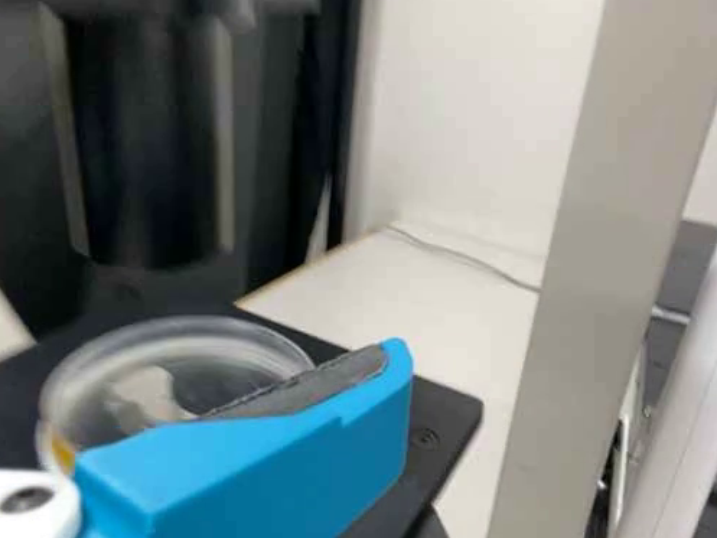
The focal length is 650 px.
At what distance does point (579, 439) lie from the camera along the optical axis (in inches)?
6.58

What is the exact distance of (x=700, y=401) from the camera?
19.9cm

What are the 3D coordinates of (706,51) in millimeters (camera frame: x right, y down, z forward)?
(68, -42, 123)

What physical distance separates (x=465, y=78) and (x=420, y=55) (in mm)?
83

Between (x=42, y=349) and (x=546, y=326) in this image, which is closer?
(x=546, y=326)

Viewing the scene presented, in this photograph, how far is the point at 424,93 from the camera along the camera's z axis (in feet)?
3.378

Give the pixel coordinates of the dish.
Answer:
(175, 355)

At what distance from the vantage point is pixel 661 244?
139 mm

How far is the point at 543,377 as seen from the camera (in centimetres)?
16.7

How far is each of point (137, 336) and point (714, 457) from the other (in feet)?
0.823

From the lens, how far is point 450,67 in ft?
3.273

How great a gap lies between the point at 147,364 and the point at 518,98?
2.601 feet

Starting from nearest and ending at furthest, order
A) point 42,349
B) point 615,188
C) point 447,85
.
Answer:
1. point 615,188
2. point 42,349
3. point 447,85

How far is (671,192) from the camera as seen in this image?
0.135 m

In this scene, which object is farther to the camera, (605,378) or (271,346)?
(271,346)

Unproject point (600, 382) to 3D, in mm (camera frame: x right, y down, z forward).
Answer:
(60, 28, 159)

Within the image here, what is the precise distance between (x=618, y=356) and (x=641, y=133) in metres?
0.054

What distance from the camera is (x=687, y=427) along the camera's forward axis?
0.202m
